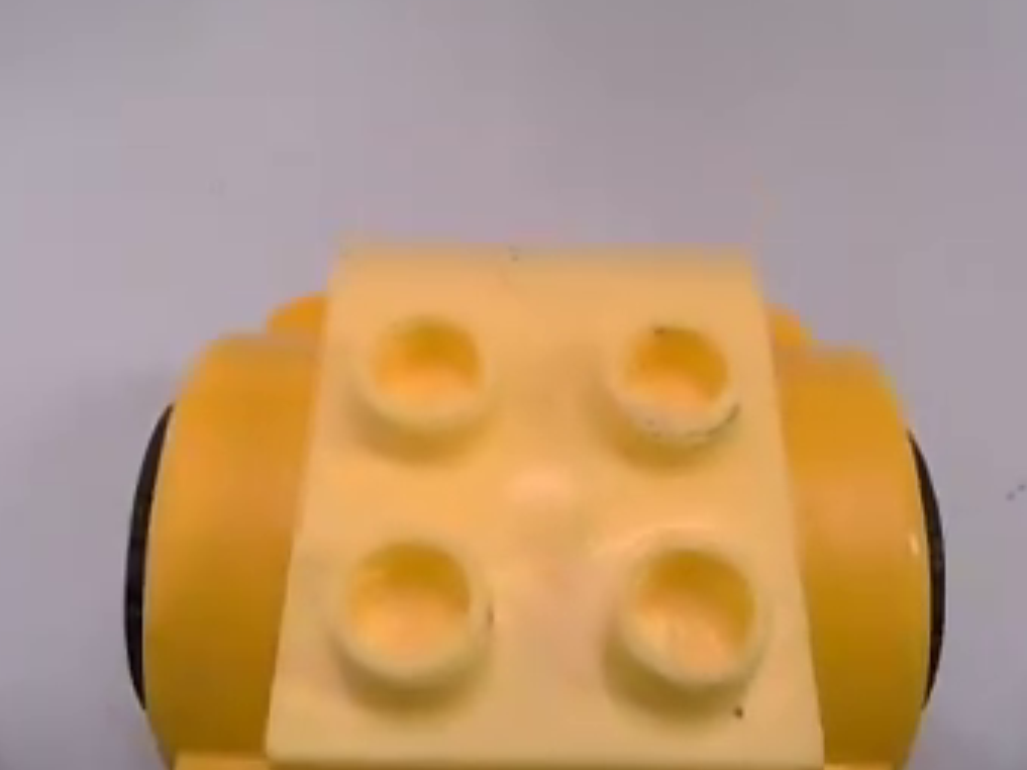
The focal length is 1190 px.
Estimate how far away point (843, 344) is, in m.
0.132
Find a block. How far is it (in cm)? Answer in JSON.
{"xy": [546, 641], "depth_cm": 7.0}
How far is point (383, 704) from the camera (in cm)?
6.8
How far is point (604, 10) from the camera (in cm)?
16.5
